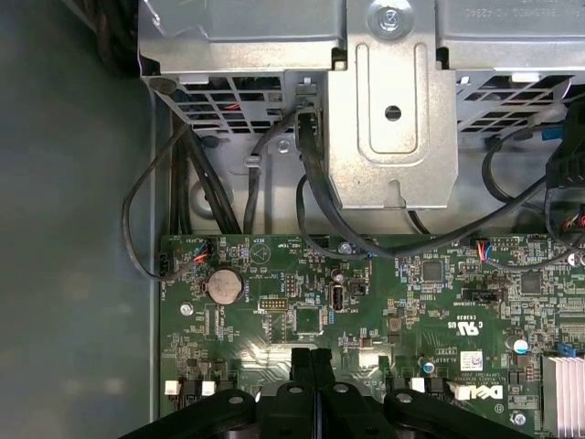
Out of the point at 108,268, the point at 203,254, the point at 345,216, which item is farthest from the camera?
the point at 345,216

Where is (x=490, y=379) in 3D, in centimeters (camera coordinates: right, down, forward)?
(11.7, 9.1, 21.1)

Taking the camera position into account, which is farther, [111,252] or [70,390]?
[111,252]

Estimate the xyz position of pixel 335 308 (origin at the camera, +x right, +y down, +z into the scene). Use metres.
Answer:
(0.025, 0.047, 0.201)

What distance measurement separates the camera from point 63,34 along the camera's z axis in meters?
0.13

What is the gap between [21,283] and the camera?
0.353 ft

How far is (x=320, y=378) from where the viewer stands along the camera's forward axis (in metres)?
0.12

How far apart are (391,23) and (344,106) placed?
3.7 cm

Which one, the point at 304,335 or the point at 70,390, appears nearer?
the point at 70,390

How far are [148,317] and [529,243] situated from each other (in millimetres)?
228

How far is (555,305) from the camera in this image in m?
0.21

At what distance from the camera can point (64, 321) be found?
0.424ft

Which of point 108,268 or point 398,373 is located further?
point 398,373

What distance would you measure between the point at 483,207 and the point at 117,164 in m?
0.21

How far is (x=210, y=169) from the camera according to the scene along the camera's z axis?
0.23 m

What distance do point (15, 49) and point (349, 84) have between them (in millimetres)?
109

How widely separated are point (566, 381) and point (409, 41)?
204 mm

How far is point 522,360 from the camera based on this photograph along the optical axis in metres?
0.21

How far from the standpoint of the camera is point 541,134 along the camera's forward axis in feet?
0.68

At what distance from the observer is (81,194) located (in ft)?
0.47

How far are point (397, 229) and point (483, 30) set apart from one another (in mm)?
119

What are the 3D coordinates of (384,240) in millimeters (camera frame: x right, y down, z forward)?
(55, 10, 214)

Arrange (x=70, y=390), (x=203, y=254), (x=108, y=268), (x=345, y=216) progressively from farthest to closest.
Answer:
(x=345, y=216)
(x=203, y=254)
(x=108, y=268)
(x=70, y=390)
